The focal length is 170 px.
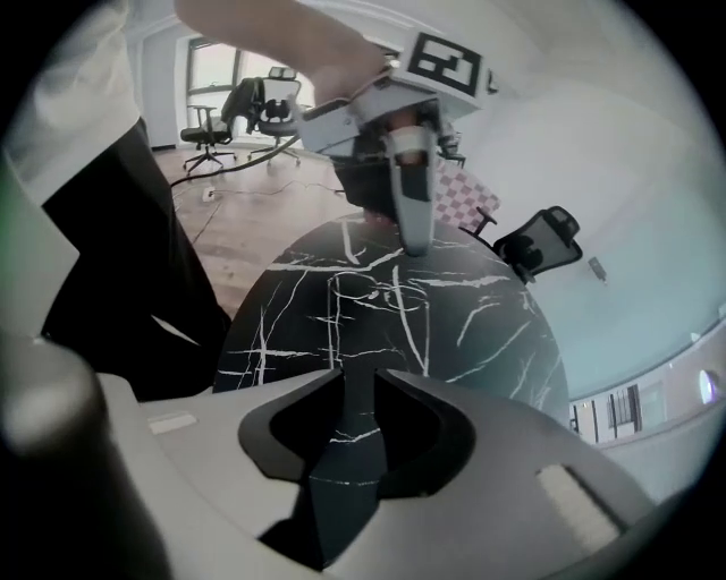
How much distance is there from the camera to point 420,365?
0.642ft

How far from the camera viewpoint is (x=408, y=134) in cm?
9.8

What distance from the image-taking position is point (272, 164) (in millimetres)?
1789

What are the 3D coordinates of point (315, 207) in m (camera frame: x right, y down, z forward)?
(-0.440, -0.735, 1.499)

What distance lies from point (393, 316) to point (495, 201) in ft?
5.089

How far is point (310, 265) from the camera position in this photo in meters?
0.227

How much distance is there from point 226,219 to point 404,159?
1.568 metres

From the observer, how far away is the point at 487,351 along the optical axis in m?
0.241

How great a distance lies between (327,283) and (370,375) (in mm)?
123

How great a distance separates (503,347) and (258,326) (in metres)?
0.396

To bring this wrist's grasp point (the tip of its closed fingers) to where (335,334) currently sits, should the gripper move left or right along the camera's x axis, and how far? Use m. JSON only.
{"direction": "left", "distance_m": 0.024}

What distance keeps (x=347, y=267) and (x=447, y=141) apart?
0.646 feet

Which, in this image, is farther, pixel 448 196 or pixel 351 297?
pixel 448 196

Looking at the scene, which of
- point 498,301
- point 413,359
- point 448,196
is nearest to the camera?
point 413,359

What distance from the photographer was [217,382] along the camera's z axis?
12.0 centimetres

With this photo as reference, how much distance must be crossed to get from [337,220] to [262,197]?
1563 mm

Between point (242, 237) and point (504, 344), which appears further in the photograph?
point (242, 237)

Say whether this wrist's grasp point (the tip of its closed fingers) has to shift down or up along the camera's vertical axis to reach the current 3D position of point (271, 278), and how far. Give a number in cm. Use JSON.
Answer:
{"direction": "up", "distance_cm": 6.2}

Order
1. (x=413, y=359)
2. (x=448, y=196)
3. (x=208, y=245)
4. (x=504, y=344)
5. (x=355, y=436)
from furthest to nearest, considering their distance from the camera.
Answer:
(x=448, y=196) → (x=208, y=245) → (x=504, y=344) → (x=413, y=359) → (x=355, y=436)

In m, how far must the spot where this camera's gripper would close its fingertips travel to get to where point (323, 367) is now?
0.072

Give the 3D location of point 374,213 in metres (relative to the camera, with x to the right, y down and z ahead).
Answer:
(0.013, -0.074, 0.167)

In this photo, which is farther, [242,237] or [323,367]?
[242,237]

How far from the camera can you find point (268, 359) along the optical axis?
0.149m

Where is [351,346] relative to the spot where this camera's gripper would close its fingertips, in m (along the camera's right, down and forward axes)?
(-0.006, 0.015, 0.078)

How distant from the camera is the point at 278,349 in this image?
158 mm

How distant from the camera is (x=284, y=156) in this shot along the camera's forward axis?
1997mm

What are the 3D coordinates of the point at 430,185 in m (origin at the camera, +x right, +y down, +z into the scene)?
(0.051, -0.075, 0.112)
